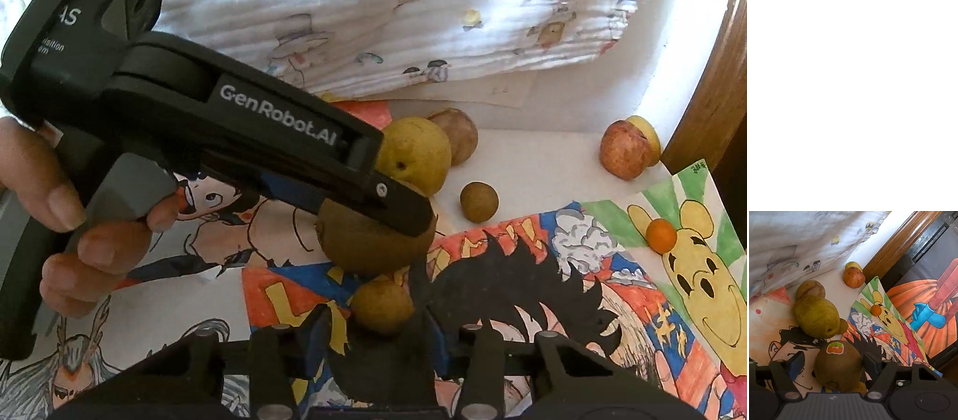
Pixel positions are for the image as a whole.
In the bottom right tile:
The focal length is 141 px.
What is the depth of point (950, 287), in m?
0.562
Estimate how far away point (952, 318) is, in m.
0.634
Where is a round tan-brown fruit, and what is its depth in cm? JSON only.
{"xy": [811, 288], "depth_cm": 21.1}
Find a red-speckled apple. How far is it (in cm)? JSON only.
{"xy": [854, 277], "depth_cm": 38.4}
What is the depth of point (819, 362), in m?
0.140
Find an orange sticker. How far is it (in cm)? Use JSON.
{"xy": [835, 349], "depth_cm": 14.0}
